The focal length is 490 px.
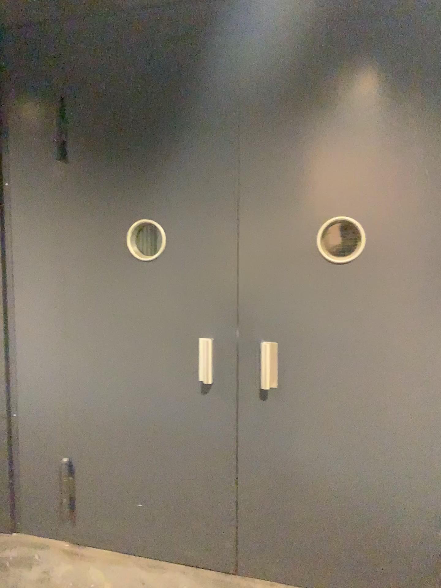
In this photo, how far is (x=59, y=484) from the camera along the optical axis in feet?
8.30

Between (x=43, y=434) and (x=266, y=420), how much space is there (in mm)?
1185

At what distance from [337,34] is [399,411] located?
1558mm

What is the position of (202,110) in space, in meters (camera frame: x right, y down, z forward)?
(-0.09, -0.80, 2.16)

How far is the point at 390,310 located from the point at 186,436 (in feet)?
3.58

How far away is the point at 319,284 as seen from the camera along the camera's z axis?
208cm

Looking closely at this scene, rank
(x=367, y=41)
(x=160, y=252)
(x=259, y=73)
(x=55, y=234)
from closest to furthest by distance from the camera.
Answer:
1. (x=367, y=41)
2. (x=259, y=73)
3. (x=160, y=252)
4. (x=55, y=234)

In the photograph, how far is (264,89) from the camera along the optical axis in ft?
6.80

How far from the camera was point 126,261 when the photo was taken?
7.59ft

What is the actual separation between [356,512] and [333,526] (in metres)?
0.12

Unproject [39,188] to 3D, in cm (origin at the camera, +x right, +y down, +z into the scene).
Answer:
(-90, -51, 242)

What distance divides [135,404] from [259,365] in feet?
2.14

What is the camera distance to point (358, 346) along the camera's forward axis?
2053 mm

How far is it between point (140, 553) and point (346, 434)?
1.20 meters

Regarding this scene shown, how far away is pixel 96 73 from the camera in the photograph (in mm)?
2289

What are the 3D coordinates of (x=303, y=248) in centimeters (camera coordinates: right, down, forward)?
(35, -19, 209)

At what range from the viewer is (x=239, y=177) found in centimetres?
213

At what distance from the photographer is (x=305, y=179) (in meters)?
2.06

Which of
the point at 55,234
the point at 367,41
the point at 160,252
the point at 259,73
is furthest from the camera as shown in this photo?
the point at 55,234

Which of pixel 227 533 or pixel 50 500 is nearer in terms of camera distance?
pixel 227 533

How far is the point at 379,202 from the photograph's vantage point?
6.51 feet

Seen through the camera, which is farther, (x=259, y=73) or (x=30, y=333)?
(x=30, y=333)

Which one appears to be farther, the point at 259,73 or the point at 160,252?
the point at 160,252
